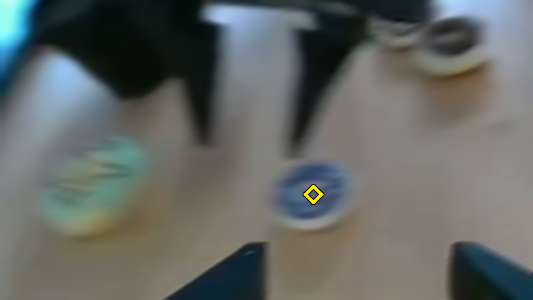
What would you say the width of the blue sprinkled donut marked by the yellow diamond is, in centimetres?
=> Approx. 5.1 cm.
